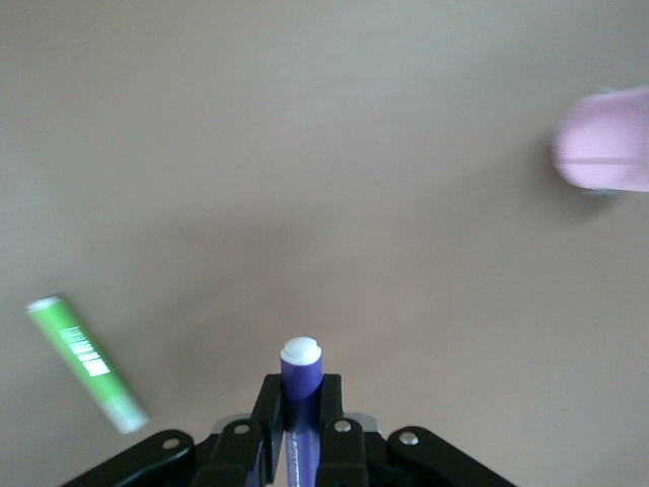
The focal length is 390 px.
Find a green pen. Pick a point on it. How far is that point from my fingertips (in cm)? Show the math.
Where the fingertips would meet: at (303, 396), depth ≈ 16.4 cm
Green pen: at (87, 361), depth ≈ 32.2 cm
Forward = object depth - fingertip depth = 32.2 - 16.4 = 15.8 cm
Right of the fingertips ≈ -18.8 cm
Down from the fingertips ≈ 3.2 cm
Straight-line distance = √(forward² + right² + down²) = √(15.8² + (-18.8)² + 3.2²) = 24.8 cm
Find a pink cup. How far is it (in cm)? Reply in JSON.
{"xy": [606, 152], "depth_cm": 29.9}
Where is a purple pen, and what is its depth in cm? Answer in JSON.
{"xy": [301, 377], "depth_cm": 14.2}
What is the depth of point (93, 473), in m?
0.098
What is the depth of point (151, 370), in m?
0.337
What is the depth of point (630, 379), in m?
0.415
